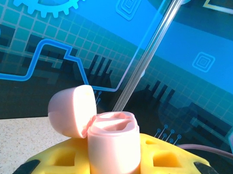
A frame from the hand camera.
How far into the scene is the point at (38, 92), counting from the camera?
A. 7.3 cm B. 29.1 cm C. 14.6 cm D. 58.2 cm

D

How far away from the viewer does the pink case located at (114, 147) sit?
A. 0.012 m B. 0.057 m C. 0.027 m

B

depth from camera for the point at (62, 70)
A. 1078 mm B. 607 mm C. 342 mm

B

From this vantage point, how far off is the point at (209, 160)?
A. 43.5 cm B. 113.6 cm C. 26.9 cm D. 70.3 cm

D

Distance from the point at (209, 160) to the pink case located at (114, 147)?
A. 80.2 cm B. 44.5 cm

A

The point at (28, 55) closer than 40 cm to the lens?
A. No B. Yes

A

